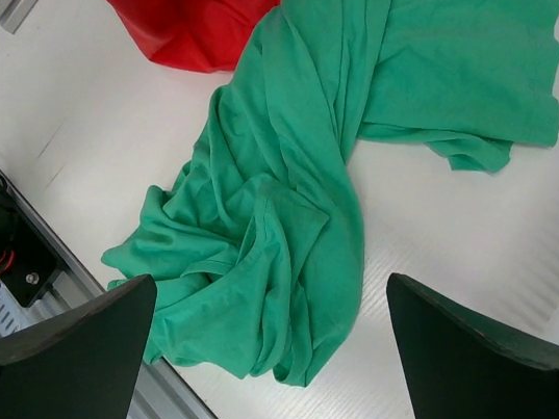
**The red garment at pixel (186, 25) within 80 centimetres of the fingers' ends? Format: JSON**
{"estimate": true}

